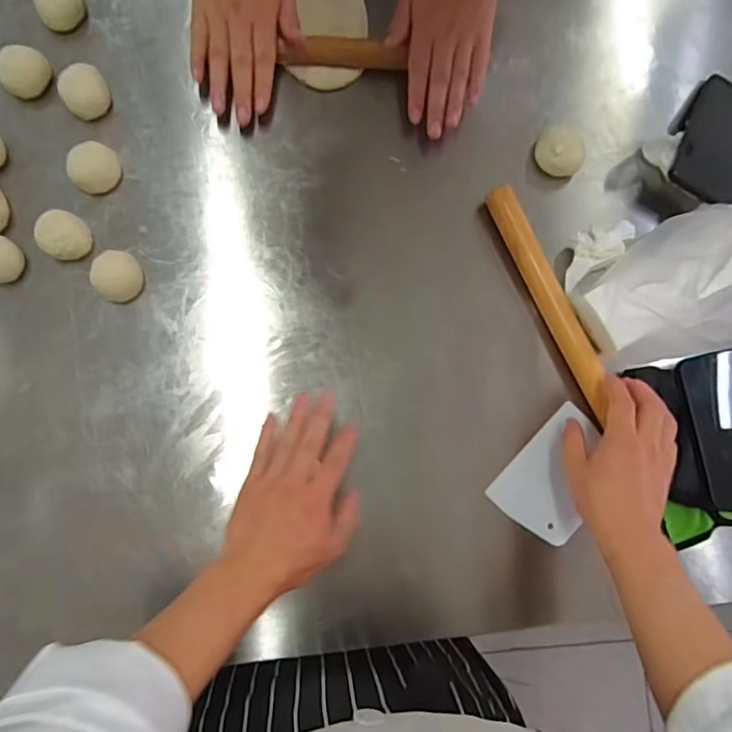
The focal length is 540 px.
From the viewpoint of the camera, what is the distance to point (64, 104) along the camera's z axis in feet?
1.76

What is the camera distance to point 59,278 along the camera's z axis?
0.52 metres

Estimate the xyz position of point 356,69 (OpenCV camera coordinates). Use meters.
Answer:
(-0.012, -0.305, 0.591)

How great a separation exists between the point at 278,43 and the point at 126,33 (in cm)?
16.4

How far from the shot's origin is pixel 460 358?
21.96 inches

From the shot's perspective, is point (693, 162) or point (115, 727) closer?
point (115, 727)

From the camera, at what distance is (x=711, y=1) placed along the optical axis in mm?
648

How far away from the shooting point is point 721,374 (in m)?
0.55

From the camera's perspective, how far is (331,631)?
0.56m

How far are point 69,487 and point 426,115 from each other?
0.51 m

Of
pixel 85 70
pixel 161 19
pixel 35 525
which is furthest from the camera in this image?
pixel 161 19

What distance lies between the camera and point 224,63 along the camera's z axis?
540 millimetres

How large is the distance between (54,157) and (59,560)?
399mm

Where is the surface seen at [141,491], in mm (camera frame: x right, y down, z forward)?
(-216, 121, 497)

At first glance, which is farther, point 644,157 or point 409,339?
point 644,157

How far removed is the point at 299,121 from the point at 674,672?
0.59m

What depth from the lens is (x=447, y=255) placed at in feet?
1.90

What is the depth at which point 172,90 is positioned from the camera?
1.864ft

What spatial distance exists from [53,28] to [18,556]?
52.5cm

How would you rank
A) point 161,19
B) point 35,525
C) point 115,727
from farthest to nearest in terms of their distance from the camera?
point 161,19 → point 35,525 → point 115,727

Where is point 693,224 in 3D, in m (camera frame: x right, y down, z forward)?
(0.301, -0.128, 0.540)

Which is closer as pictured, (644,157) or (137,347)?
(137,347)

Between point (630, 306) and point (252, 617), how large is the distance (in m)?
0.42
